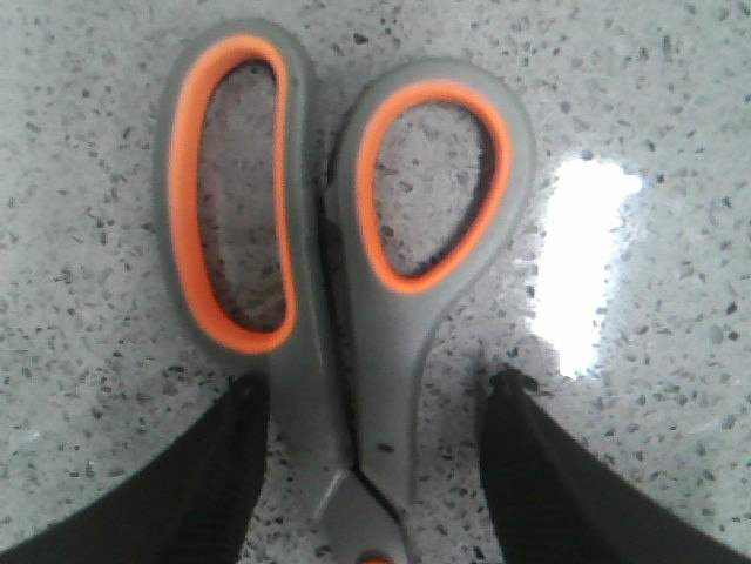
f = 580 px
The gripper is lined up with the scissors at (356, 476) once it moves 0.004 m to the left and 0.016 m down.
